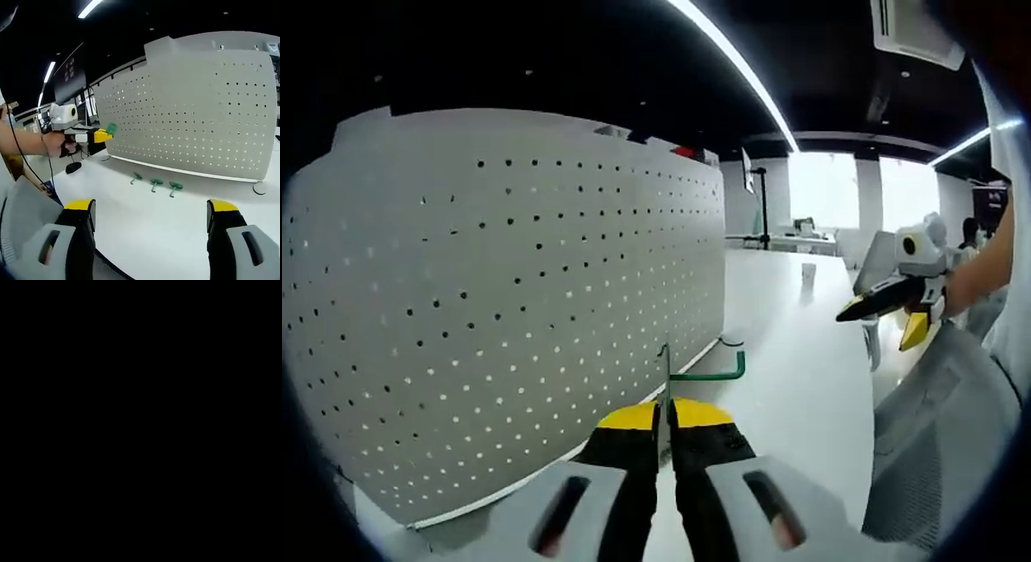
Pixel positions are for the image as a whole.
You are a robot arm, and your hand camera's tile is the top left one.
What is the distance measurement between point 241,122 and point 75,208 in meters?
0.36

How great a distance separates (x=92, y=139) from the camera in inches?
11.77

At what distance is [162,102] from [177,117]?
0.07 m

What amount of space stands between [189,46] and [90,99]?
14.687ft

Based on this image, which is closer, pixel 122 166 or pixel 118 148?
pixel 122 166

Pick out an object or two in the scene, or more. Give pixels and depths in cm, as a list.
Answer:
- hook (111,128): 31.5 cm
- white table (148,233): 20.9 cm

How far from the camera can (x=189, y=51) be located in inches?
82.10

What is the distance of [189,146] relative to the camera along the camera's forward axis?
355mm

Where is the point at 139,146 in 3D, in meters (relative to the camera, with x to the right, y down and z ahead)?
(-0.001, 0.027, 0.493)

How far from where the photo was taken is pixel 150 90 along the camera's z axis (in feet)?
1.22

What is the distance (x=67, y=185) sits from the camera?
0.44 meters

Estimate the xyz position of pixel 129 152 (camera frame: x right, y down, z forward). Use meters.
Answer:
(-0.048, 0.056, 0.550)

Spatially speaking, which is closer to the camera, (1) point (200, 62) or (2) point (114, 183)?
(1) point (200, 62)

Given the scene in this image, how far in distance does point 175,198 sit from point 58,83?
121.5 cm

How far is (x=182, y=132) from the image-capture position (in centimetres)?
35.6

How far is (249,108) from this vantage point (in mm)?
207

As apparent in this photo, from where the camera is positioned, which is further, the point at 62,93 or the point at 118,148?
the point at 62,93

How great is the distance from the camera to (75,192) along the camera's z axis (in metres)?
0.39
